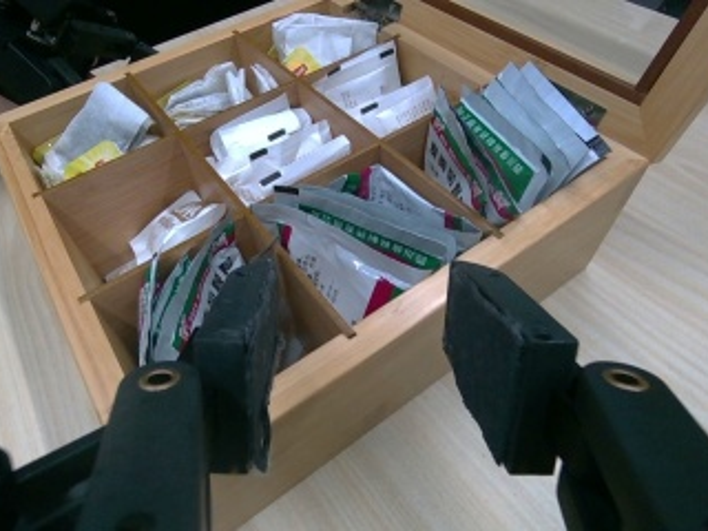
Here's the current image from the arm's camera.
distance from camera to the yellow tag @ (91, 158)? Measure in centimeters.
Roughly 23.8 cm from the viewpoint.
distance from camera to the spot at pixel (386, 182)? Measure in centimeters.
Roughly 20.9 cm from the viewpoint.
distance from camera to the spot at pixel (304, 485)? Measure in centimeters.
Roughly 20.0 cm from the viewpoint.
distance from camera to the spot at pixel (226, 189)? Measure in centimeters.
Roughly 20.1 cm from the viewpoint.
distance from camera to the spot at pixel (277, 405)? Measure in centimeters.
Roughly 14.5 cm from the viewpoint.
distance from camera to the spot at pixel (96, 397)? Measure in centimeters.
Roughly 14.6 cm from the viewpoint.
